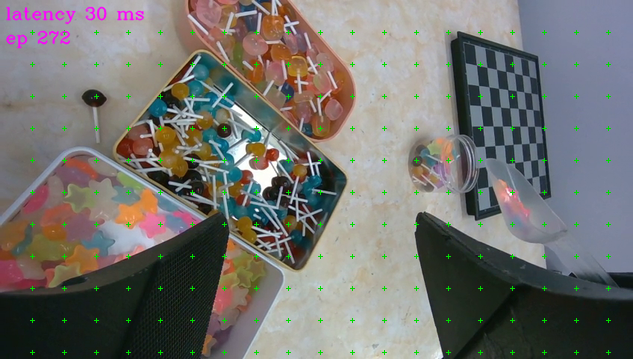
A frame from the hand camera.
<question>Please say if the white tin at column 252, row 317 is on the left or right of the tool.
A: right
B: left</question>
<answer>B</answer>
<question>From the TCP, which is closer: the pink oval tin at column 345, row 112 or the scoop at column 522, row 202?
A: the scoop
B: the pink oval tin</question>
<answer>B</answer>
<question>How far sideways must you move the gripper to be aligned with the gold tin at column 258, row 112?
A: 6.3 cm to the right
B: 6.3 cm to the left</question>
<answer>B</answer>
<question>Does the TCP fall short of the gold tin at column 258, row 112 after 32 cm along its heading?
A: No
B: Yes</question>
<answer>A</answer>
